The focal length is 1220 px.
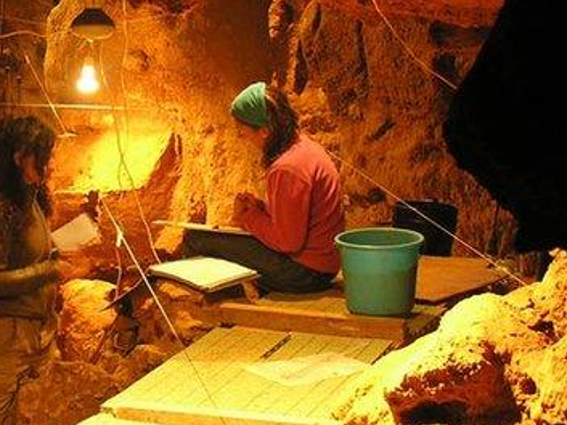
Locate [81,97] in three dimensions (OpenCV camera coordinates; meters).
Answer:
(-2.59, -1.48, 15.51)

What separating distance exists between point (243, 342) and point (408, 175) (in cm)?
516

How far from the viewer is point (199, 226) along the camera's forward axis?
9.93 meters

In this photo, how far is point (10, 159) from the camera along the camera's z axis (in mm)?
9145

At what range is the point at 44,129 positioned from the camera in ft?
30.0

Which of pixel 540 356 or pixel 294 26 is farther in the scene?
pixel 294 26

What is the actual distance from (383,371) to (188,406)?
126 centimetres

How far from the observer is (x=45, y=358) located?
10.0 metres

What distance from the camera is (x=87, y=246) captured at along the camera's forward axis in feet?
41.9

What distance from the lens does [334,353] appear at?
8280 mm

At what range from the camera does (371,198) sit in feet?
45.1

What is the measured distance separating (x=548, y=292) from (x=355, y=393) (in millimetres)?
1579

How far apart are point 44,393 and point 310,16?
226 inches

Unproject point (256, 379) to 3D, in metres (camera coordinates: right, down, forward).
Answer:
(-0.18, 1.10, 7.97)

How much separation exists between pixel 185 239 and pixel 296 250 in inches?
48.2

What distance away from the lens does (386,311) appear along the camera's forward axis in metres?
8.54

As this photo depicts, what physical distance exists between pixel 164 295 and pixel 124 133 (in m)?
4.10

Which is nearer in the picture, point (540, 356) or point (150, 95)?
point (540, 356)

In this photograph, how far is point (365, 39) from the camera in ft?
44.8

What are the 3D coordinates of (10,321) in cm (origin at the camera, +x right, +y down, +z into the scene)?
(-217, 87, 953)
